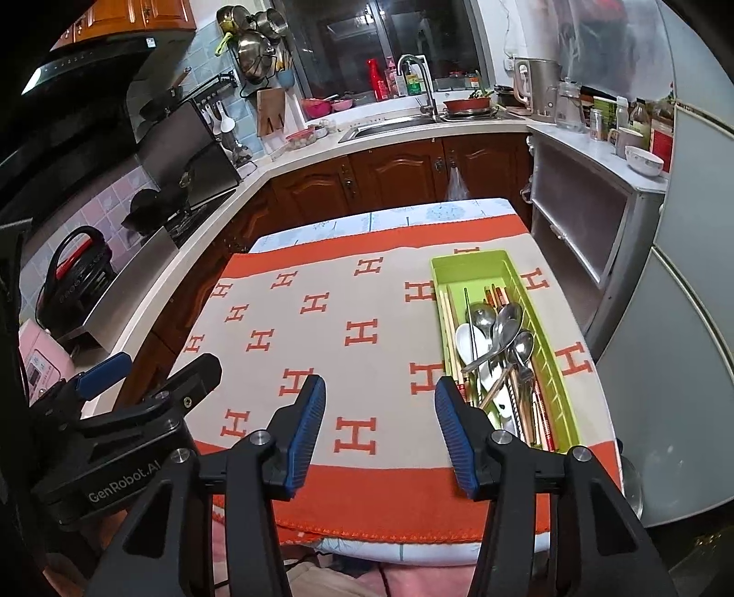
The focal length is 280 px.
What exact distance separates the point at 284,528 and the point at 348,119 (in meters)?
1.723

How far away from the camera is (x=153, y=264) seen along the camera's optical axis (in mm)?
529

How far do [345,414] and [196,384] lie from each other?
0.737 feet

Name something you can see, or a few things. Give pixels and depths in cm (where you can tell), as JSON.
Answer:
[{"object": "white spoon", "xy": [465, 345], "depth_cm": 32.0}, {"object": "orange-and-beige H-patterned cloth", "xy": [330, 339], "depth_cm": 40.2}, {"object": "lime-green plastic tray", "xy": [463, 263], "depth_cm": 40.6}, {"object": "grey fridge", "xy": [687, 322]}]

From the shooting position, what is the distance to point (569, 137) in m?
0.636

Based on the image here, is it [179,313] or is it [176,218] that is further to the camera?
[176,218]

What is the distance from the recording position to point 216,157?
855mm

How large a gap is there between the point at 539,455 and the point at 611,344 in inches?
32.66

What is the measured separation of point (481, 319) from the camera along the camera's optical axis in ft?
1.139

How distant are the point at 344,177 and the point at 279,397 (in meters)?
0.963

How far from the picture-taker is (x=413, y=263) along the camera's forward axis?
48.1 cm

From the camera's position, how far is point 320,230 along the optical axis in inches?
26.33

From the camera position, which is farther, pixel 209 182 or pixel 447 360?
pixel 209 182

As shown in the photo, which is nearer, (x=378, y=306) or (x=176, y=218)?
(x=378, y=306)

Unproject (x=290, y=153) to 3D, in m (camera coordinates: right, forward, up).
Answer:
(-0.443, 1.176, 0.803)

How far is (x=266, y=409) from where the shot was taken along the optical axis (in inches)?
13.38

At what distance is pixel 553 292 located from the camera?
35.6 centimetres

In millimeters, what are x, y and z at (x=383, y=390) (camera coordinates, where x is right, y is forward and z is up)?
(4, 328, -88)
